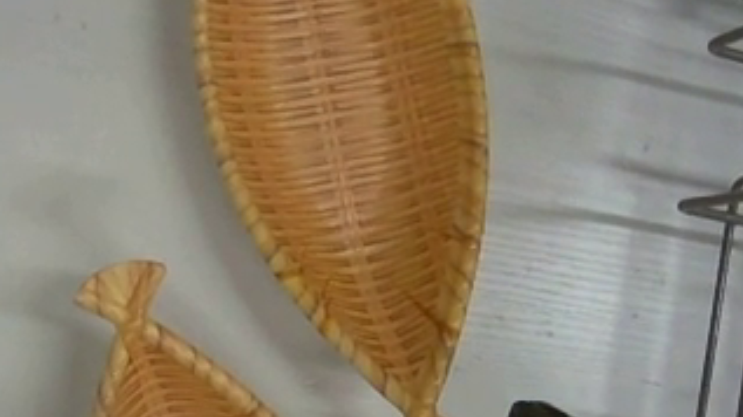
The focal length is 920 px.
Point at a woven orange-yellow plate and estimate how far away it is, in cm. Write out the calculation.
Pixel: (338, 62)
Endpoints: (208, 131), (483, 85)
Size in pixels = √((483 − 208)² + (131 − 85)²) = 279 px
Real size ≈ 10.5 cm
Depth = focal length × real size / size in pixels = 920 × 10.5 / 279 = 34.6 cm
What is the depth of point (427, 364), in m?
0.328
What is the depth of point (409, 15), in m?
0.351
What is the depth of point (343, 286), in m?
0.346
